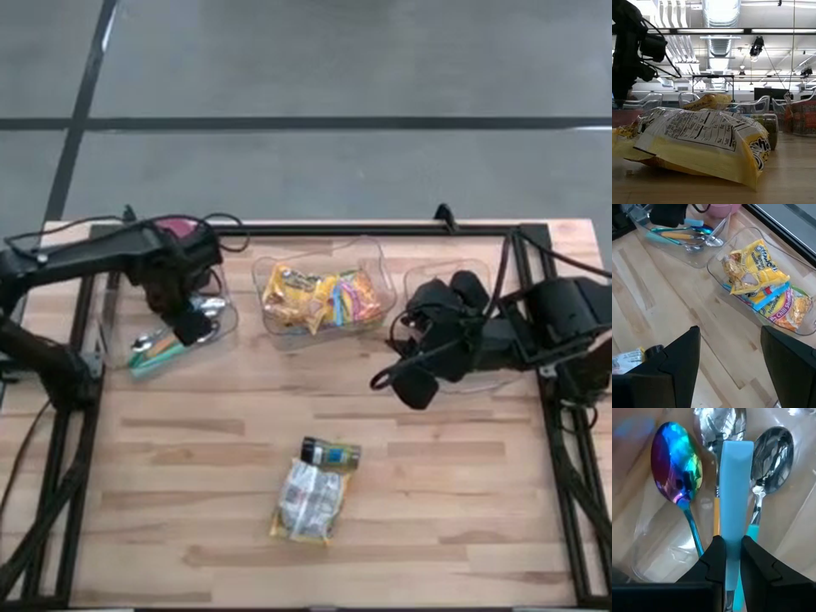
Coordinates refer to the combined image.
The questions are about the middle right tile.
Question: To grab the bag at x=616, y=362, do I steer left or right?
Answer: left

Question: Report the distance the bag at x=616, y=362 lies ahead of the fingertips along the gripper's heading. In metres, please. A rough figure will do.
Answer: ~0.21 metres

